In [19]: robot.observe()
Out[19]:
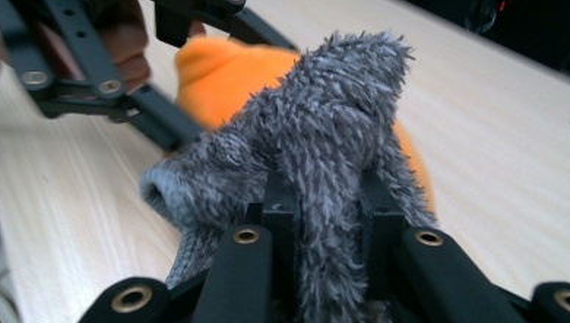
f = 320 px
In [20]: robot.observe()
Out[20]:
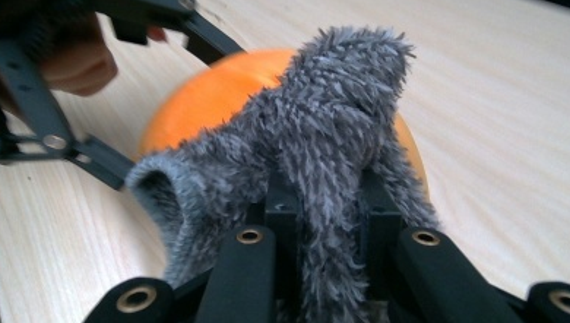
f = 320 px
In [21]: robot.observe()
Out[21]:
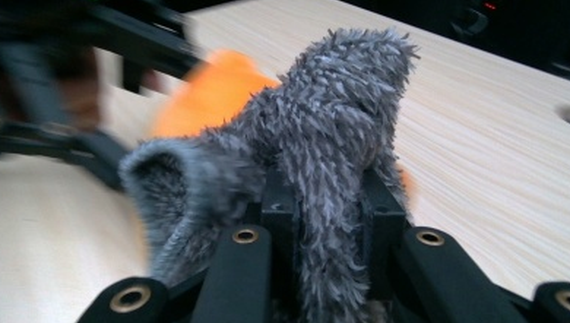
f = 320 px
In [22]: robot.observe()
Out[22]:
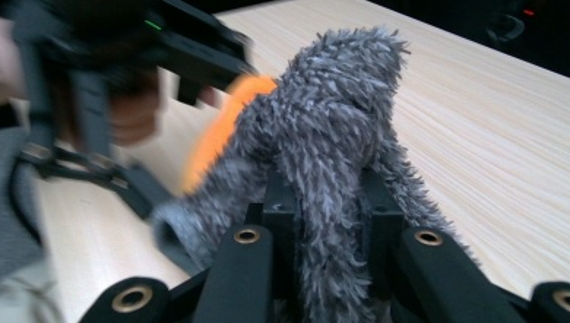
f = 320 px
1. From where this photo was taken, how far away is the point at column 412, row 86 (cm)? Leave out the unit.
39.7
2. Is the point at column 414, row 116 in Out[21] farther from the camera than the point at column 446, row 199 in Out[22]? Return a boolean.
true
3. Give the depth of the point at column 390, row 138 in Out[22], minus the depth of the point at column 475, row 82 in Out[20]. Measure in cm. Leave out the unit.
-19.9
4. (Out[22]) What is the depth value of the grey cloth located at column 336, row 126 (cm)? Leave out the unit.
8.1
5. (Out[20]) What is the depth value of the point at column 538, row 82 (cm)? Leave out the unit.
29.1
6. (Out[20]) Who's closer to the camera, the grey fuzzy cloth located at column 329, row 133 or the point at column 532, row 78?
grey fuzzy cloth located at column 329, row 133
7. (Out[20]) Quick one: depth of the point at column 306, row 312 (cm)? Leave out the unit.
7.2
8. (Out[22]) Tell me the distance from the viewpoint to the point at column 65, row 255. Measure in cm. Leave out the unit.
22.5
